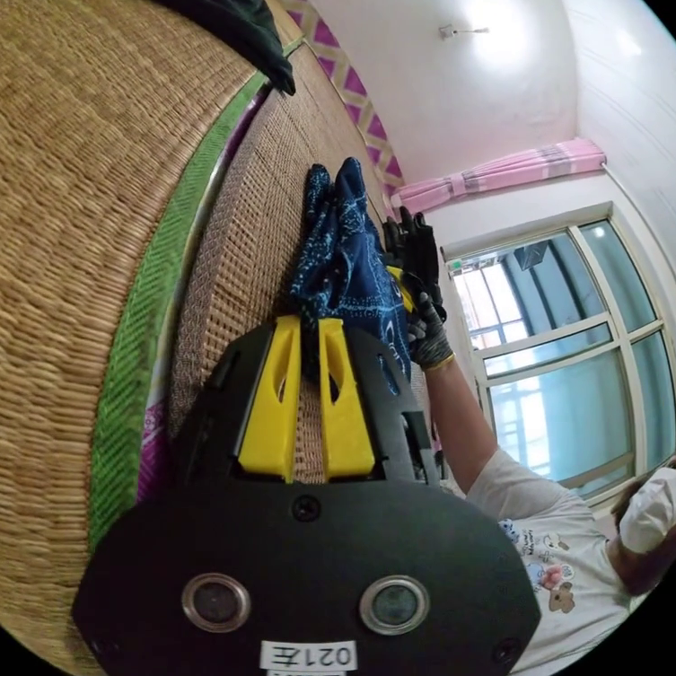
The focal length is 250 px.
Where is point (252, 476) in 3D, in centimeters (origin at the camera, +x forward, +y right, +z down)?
(6.2, -2.3, 3.9)

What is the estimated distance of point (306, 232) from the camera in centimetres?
23.8

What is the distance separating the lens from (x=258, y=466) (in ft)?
0.204

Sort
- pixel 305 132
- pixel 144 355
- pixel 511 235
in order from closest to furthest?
pixel 144 355
pixel 305 132
pixel 511 235

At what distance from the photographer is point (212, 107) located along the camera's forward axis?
0.358 ft

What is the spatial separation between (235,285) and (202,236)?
0.033 m

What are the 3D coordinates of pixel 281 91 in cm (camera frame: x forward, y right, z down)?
(23.8, -7.0, -33.7)

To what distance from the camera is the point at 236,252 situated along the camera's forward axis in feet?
0.446

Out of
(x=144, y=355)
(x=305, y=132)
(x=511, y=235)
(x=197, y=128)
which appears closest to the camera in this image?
(x=144, y=355)

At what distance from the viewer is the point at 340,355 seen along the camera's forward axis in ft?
0.328

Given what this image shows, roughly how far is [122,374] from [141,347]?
12 millimetres

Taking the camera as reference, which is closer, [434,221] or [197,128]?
[197,128]

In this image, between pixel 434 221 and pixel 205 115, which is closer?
pixel 205 115

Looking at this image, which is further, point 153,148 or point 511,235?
point 511,235

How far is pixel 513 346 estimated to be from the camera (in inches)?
55.39

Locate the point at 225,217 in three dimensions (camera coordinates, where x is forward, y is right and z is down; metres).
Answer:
(0.130, -0.066, -0.071)

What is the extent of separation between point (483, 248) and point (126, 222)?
6.734 ft

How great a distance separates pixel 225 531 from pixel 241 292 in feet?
0.389

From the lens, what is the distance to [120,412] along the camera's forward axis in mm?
58

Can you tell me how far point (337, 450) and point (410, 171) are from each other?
7.304 feet

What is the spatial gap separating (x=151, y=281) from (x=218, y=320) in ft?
0.143

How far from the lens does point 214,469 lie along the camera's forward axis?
0.192ft

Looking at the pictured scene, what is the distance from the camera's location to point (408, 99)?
1202 mm
